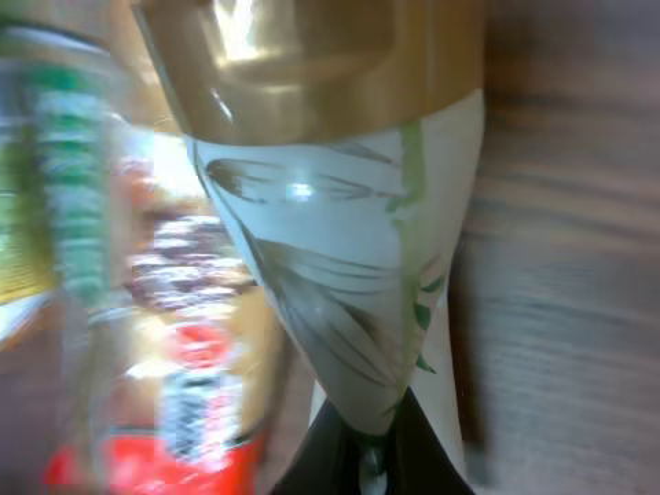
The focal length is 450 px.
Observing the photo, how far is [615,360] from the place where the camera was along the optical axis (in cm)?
13.3

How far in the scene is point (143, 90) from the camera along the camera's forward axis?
0.336ft

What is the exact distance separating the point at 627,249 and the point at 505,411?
73mm

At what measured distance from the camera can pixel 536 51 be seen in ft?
0.35

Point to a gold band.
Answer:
(305, 55)

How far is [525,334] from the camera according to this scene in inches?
5.54

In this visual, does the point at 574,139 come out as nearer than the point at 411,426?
No

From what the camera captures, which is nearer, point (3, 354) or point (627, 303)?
point (627, 303)

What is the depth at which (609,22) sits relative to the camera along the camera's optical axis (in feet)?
0.32

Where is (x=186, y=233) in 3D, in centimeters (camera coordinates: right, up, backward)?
(-3.7, 0.4, -11.9)

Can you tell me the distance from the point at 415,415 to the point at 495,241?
0.238ft

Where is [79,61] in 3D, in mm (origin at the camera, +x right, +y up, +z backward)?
(-54, 40, -101)

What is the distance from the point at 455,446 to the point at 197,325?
10.6 centimetres

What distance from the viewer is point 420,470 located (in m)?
0.06

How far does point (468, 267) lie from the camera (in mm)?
138

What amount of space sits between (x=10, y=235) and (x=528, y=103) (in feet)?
0.56

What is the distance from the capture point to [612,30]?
9.9cm

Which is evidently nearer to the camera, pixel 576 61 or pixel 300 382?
pixel 576 61
